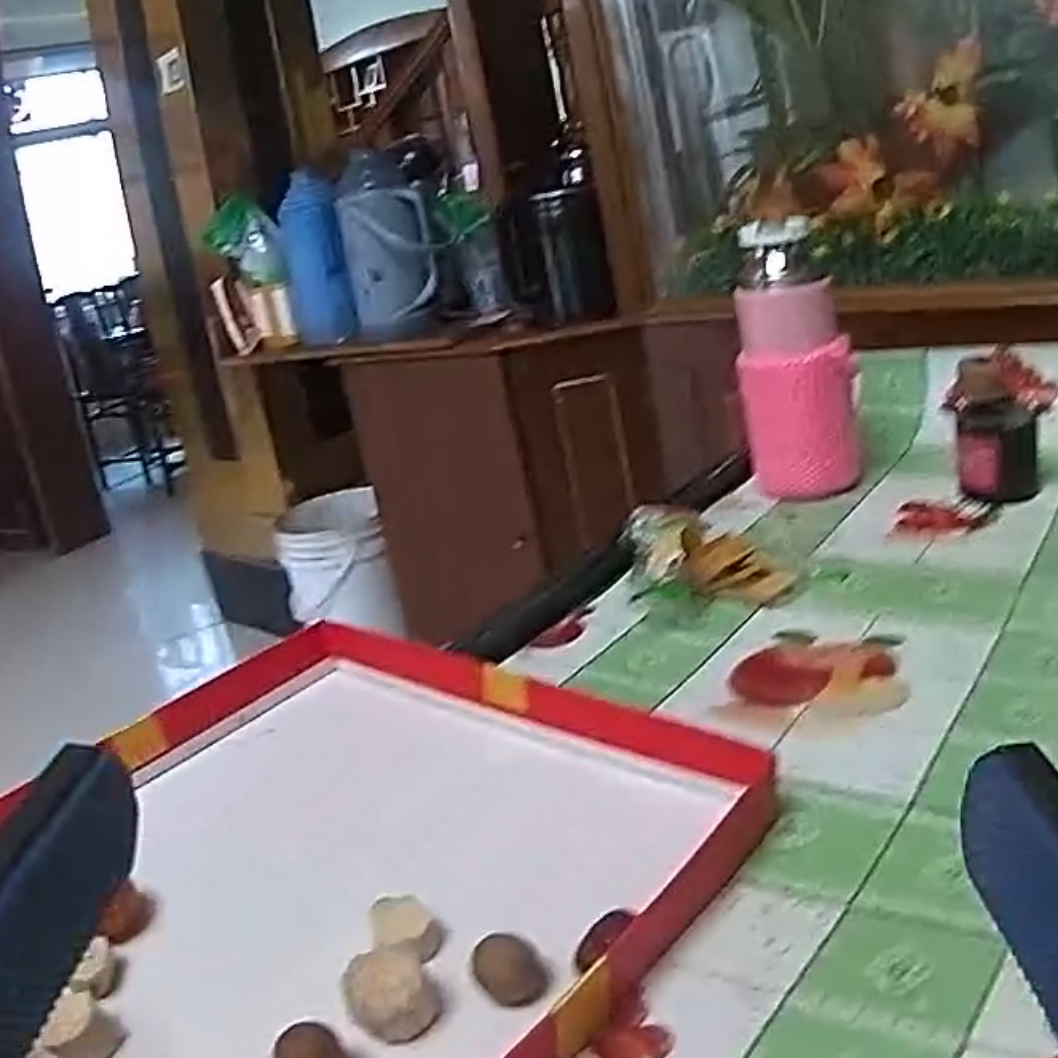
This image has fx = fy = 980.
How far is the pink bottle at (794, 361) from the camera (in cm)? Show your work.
Actual size ~ 18.7 cm
Opposite edges: (781, 220), (808, 498)
Size in pixels = sqrt((808 - 781)**2 + (498 - 220)**2) = 279 px
Distance from the camera = focal length * actual size / size in pixels = 980 * 18.7 / 279 = 65.7 cm
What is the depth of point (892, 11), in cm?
131.2
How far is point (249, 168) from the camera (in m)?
2.17
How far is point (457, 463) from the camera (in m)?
1.81
